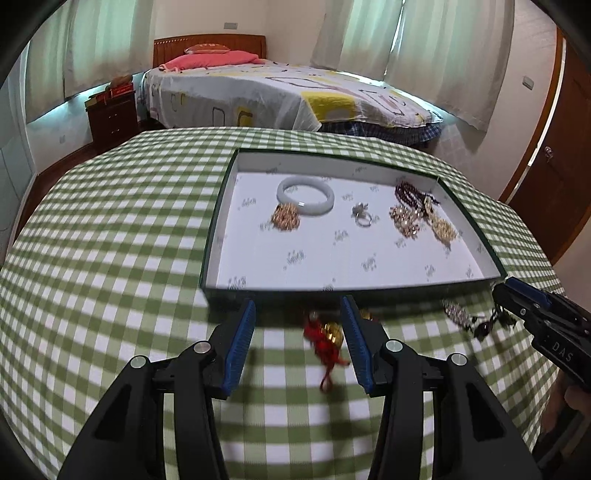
- depth reading for the shallow white-lined tray near <221, 225> (m): 0.202
- the surface at <383, 178> z distance from camera (m): 0.323
- the surface at <297, 397> observed depth (m): 0.129
- depth to the bed near <281, 92> (m): 0.503
- extra depth of the silver-banded watch near <462, 316> over the surface at <320, 391> (m): 0.046
- the green checked tablecloth near <111, 229> depth (from camera) (m): 0.195
- the surface at <352, 108> distance from viewpoint (m): 0.593
